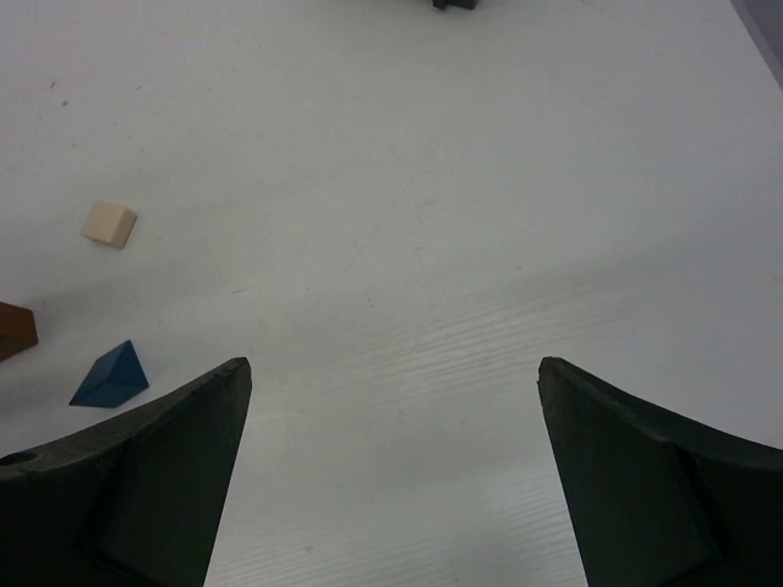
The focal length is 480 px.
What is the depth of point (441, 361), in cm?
29.9
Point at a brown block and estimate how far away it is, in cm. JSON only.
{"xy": [15, 330], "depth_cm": 33.5}
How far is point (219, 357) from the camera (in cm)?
32.3
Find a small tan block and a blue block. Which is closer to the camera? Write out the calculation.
Small tan block: at (110, 224), depth ≈ 35.3 cm
Blue block: at (110, 376), depth ≈ 30.3 cm
Compare the depths: 30.3 < 35.3
Closer to the camera: blue block
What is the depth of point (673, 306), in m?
0.287
